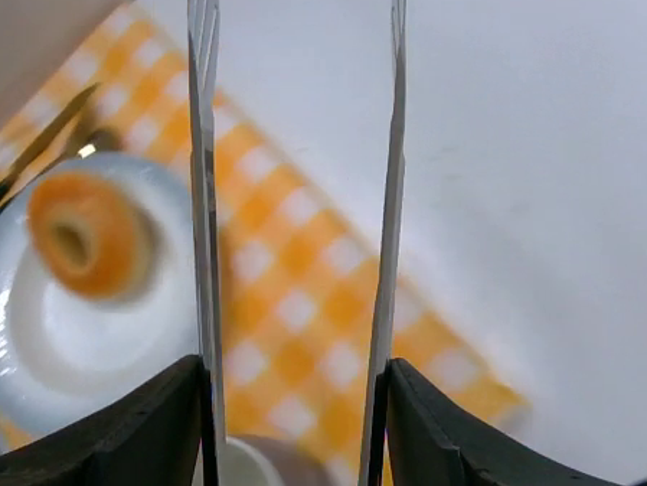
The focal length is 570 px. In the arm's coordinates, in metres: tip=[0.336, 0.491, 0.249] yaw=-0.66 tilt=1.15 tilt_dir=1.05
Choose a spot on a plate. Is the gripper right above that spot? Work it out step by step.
Plate: at (54, 355)
Where the gripper would land: (410, 415)
Offset right in the image ≈ -0.258 m
Offset up in the image ≈ 0.044 m
Image right, in the arm's axes = (cos(yaw), sin(yaw)) = (cos(-0.66), sin(-0.66)) = (0.790, -0.613)
Image up, in the arm's axes = (-sin(yaw), cos(yaw)) = (0.613, 0.790)
Move = offset right × image right + offset up × image up = -0.258 × (0.790, -0.613) + 0.044 × (0.613, 0.790) = (-0.177, 0.193) m
Target = tip + move = (0.336, 0.491) + (-0.177, 0.193) = (0.159, 0.684) m
Distance to move = √((-0.177)² + 0.193²) = 0.262 m
Lined up (within 0.02 m)? 0.262 ≥ 0.02, so no
